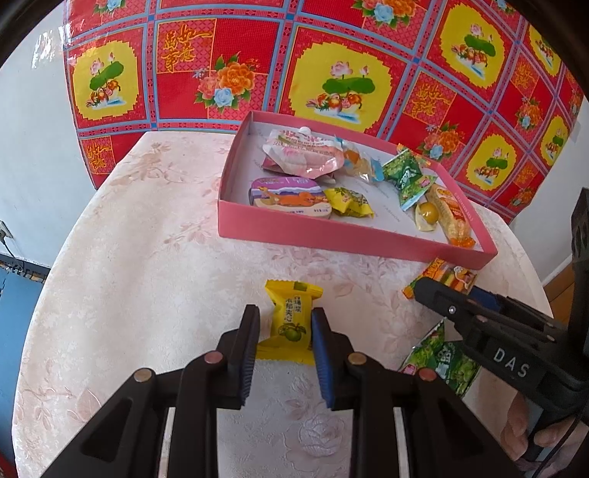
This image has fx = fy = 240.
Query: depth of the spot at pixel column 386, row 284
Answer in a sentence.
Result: The spot at pixel column 386, row 284 is at a depth of 16.1 centimeters.
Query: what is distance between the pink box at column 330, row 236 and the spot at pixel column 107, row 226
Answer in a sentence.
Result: The estimated distance from the spot at pixel column 107, row 226 to the pink box at column 330, row 236 is 16.3 centimeters.
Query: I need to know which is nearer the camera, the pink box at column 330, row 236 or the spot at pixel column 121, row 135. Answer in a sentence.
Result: Of the pink box at column 330, row 236 and the spot at pixel column 121, row 135, the lower depth value goes to the pink box at column 330, row 236.
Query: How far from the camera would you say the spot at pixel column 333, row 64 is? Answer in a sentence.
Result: The depth at the spot at pixel column 333, row 64 is 20.0 centimeters.
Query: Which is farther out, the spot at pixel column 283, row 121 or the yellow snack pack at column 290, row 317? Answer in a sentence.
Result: In terms of distance to the camera, between the spot at pixel column 283, row 121 and the yellow snack pack at column 290, row 317 the larger belongs to the spot at pixel column 283, row 121.
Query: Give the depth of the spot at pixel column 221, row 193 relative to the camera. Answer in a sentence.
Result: Looking through the camera, the spot at pixel column 221, row 193 is about 13.8 centimeters away.
